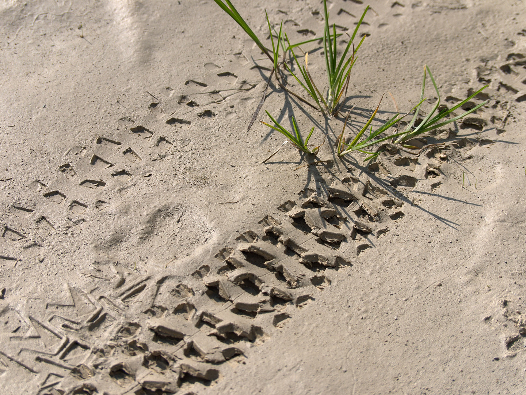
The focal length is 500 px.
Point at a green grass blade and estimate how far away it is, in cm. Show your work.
Location: (417, 107)
Endpoints: (399, 142), (425, 67)
Size in the image = sqrt((425 - 399)**2 + (142 - 67)**2) = 79 px
True size ~ 5.3 cm
Distance = focal length * true size / size in the image = 500 * 5.3 / 79 = 33.5 cm
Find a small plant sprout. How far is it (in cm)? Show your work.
Location: (441, 115)
Endpoints: (396, 140), (487, 85)
Size in the image = sqrt((487 - 396)**2 + (140 - 85)**2) = 106 px
True size ~ 6.9 cm
Distance = focal length * true size / size in the image = 500 * 6.9 / 106 = 32.5 cm
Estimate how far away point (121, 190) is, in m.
0.311
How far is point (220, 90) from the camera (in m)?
0.361
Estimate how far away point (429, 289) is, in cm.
27.5
